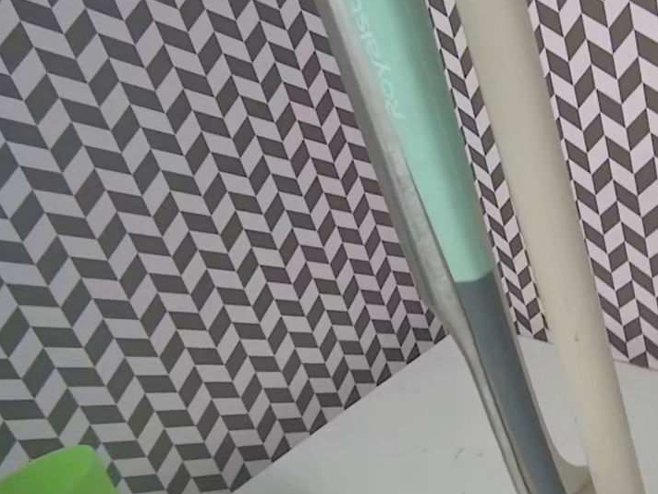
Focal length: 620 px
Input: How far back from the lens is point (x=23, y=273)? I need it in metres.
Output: Depth: 0.639 m.
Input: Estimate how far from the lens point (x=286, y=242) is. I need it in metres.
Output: I'd say 0.760 m.
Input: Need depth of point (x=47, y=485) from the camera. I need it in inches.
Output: 21.2 in from the camera.
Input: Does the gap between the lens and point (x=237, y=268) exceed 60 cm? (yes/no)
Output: yes
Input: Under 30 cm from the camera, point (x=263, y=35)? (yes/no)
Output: no
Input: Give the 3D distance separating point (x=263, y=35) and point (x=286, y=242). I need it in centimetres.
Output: It comes to 21.5 cm.
